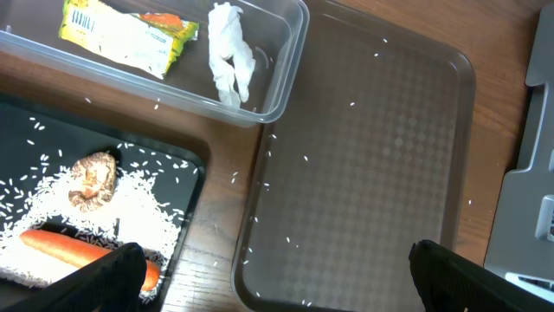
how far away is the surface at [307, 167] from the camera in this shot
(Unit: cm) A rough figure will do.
about 37 cm
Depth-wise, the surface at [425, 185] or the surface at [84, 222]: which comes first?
the surface at [84, 222]
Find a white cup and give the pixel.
I can't see the white cup here.
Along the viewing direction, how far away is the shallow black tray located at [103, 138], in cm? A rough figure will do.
about 31 cm
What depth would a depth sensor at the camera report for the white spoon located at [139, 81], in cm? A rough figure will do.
I don't see any white spoon in this image.
